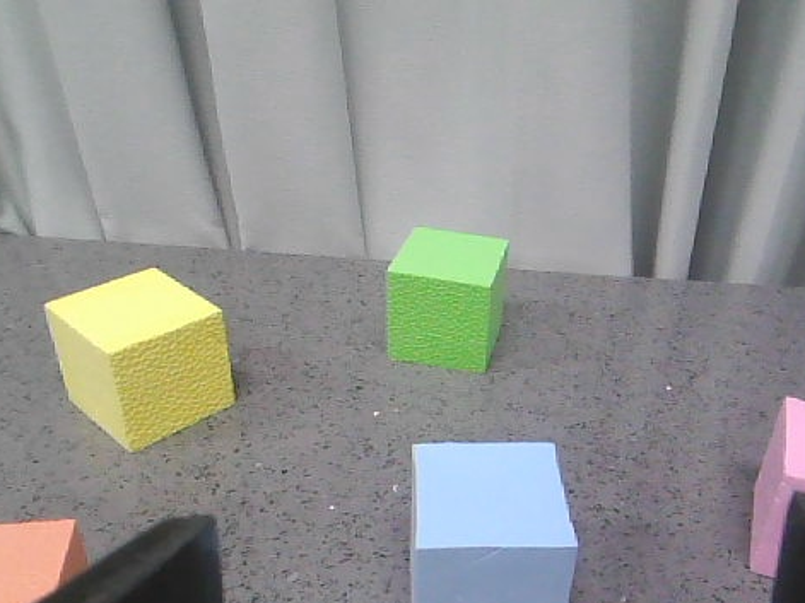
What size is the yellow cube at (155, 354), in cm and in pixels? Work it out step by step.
True size ≈ 8.8 cm
Edges: (65, 385), (225, 331)
Apparent size = √((225 − 65)² + (385 − 331)²) = 169 px
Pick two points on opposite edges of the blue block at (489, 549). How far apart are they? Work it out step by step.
True size ≈ 6.0 cm
Edges: (412, 549), (576, 549)
Apparent size = 576 − 412 = 164 px
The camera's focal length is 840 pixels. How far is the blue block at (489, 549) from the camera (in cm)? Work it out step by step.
Distance = focal length × true size / apparent size = 840 × 6.0 / 164 = 30.7 cm
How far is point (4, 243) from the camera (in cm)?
58.8
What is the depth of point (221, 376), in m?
0.442
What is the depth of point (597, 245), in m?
0.607
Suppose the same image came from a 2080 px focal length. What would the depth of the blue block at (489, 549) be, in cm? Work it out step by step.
Distance = focal length × true size / apparent size = 2080 × 6.0 / 164 = 76.1 cm
